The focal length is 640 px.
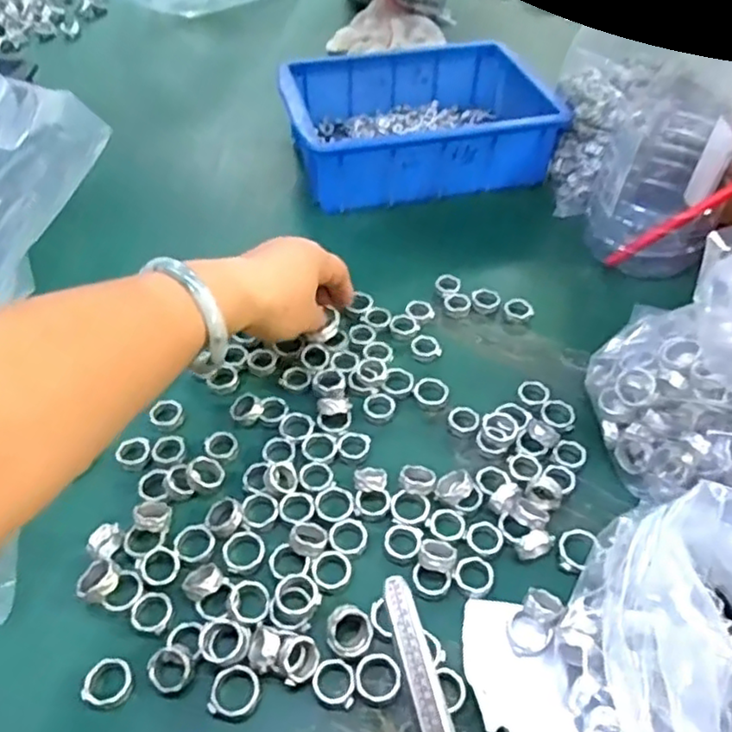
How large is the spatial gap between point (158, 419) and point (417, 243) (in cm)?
27.4

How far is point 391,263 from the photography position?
1.825ft

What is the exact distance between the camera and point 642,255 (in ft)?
1.726

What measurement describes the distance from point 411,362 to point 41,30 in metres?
0.732

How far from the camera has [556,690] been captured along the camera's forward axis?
31.4 centimetres

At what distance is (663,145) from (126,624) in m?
0.544

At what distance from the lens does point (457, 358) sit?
1.523 feet

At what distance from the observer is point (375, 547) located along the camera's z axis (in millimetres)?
364

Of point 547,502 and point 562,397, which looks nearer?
point 547,502

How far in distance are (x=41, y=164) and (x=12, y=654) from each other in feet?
1.021

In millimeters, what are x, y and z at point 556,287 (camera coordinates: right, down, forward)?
(160, -66, 541)

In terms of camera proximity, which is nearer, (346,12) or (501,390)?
(501,390)

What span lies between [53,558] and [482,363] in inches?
11.64

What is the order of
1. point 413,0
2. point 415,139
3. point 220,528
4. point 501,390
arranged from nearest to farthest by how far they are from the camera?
point 220,528
point 501,390
point 415,139
point 413,0

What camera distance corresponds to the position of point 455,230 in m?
0.579

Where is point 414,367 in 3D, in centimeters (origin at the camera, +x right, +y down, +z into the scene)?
(3.5, 0.1, 45.7)

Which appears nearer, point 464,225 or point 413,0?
point 464,225

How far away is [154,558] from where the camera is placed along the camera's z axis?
354mm

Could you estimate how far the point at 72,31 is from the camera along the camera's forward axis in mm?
840

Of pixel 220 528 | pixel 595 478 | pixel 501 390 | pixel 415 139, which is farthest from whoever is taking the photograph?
pixel 415 139

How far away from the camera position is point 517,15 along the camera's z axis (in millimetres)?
957

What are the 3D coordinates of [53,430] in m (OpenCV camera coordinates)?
(-0.121, 0.025, 0.250)

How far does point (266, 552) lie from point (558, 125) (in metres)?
0.446
